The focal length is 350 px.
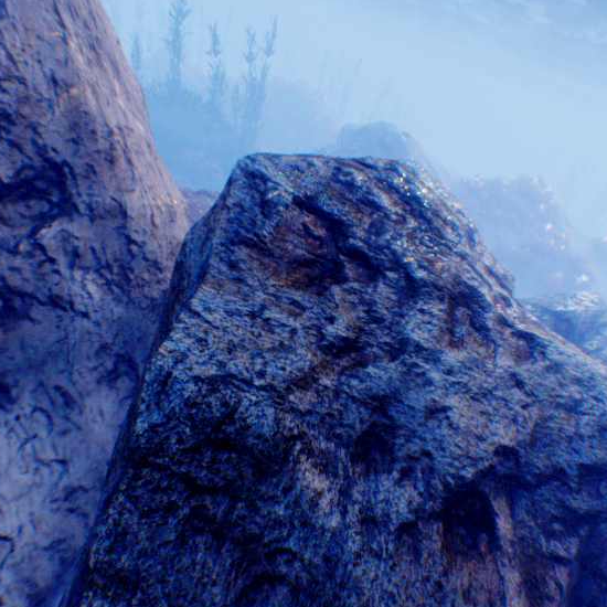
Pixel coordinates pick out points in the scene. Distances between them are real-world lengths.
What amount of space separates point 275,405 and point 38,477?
296cm

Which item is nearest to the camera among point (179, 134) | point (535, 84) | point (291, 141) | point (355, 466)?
point (355, 466)

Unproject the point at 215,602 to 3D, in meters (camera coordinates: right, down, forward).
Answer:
(-0.57, 1.98, 2.30)

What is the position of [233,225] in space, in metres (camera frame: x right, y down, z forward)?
(-0.58, -0.64, 2.99)

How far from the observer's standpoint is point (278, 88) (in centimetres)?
3173

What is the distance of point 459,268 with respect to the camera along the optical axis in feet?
12.5

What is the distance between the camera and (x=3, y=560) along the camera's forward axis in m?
3.33

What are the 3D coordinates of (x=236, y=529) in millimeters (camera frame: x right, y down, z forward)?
(-446, 1529, 2362)

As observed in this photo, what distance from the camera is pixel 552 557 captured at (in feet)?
10.1

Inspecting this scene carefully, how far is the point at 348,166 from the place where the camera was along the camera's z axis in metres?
3.98

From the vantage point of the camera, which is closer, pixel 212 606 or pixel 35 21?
pixel 212 606

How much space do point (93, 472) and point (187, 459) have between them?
255cm

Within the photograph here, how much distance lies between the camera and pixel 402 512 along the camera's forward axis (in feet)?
8.71

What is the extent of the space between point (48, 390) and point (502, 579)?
466 cm

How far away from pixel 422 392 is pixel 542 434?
1656 mm

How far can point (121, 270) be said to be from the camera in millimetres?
4186

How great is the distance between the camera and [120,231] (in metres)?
4.08

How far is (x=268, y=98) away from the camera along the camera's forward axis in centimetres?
3032

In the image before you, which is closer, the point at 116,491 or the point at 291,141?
the point at 116,491

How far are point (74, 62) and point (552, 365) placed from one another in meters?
5.81

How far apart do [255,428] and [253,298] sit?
995mm

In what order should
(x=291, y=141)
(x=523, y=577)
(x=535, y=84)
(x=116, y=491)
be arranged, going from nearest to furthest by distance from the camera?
(x=116, y=491), (x=523, y=577), (x=291, y=141), (x=535, y=84)

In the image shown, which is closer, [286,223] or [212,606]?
[212,606]
